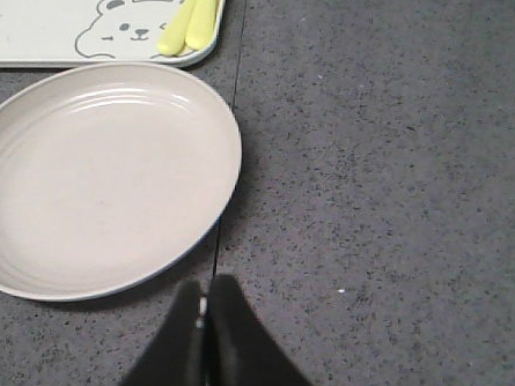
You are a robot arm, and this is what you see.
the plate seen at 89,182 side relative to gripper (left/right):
Left
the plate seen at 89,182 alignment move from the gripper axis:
8.4cm to the left, then 7.8cm down
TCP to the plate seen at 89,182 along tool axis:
26.7cm
